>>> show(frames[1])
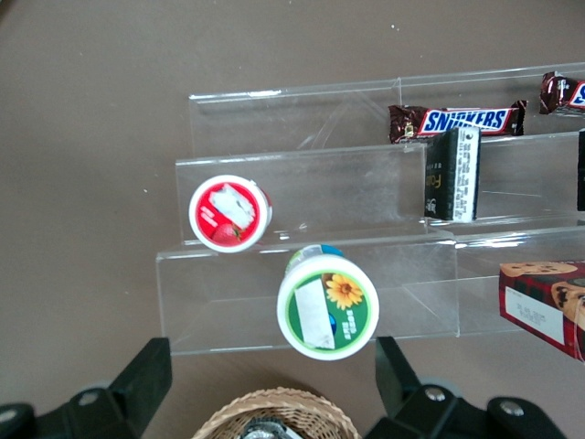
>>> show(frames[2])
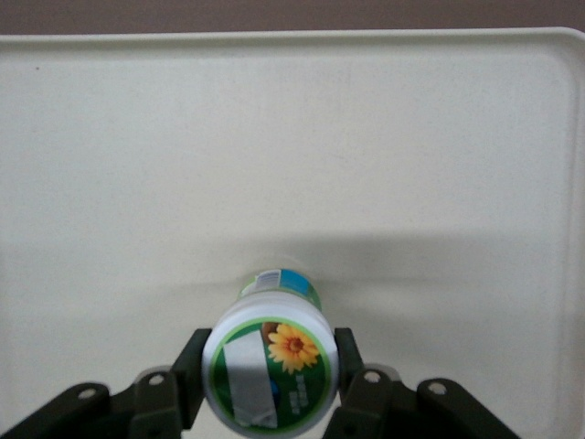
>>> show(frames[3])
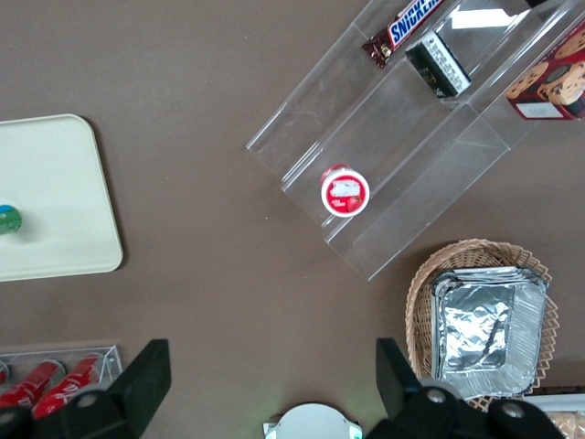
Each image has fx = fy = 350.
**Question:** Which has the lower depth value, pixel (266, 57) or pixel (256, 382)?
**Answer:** pixel (266, 57)

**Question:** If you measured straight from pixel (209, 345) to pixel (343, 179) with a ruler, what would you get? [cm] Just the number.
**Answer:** 44.1

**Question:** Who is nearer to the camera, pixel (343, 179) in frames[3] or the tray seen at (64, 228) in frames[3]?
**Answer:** pixel (343, 179) in frames[3]

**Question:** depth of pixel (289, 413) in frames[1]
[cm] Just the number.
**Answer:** 40.7

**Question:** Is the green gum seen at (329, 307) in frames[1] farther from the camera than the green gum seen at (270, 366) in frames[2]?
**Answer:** yep

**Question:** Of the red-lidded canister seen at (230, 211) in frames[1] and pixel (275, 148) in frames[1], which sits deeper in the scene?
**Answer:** pixel (275, 148) in frames[1]

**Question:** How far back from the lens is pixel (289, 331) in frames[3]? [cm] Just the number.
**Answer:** 64.5

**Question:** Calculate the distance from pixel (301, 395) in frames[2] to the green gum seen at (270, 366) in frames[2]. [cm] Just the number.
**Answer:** 1.7

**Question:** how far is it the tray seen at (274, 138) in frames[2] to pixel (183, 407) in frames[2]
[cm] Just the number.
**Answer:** 14.9

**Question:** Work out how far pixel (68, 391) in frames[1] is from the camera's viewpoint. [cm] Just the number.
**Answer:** 42.7

